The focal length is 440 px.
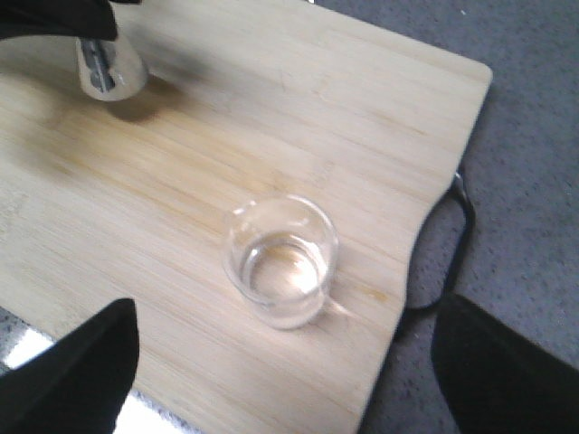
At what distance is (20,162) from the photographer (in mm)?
269

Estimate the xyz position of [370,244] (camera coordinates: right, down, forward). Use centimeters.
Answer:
(4.3, 2.0, 24.6)

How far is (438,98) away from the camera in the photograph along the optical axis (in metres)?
0.293

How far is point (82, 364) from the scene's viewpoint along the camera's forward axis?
86 millimetres

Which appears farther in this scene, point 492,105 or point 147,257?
point 492,105

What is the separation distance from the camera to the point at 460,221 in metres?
0.270

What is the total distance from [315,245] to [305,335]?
0.049 metres

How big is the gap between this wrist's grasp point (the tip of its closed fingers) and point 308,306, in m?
0.114

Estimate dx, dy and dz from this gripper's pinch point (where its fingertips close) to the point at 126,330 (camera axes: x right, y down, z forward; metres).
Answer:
(-0.040, -0.003, -0.012)

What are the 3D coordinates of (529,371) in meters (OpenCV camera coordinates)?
(0.042, 0.029, 0.080)

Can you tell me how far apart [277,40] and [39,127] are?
167mm

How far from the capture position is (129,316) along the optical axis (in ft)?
0.354

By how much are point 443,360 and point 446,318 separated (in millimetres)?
11

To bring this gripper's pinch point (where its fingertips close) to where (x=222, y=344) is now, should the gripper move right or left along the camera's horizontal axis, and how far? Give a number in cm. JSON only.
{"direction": "left", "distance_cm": 3.6}

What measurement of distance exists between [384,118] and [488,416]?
21.8cm

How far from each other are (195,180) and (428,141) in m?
0.145

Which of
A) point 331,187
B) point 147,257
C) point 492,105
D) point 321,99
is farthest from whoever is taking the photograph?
point 492,105

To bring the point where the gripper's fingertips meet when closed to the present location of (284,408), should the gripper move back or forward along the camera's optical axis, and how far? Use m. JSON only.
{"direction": "forward", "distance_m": 0.090}

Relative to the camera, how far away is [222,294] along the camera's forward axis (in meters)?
0.232

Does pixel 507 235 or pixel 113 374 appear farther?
pixel 507 235

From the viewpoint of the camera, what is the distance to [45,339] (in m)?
0.231

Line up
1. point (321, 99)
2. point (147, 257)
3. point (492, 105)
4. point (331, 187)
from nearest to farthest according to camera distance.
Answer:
1. point (147, 257)
2. point (331, 187)
3. point (321, 99)
4. point (492, 105)

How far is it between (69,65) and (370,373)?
27.3 cm

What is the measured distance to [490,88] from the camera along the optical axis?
12.58 inches

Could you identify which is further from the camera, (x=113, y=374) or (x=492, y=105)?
(x=492, y=105)

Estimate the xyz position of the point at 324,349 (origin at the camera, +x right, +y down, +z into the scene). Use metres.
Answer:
(0.015, 0.070, 0.220)

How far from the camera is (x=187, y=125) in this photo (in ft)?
0.924
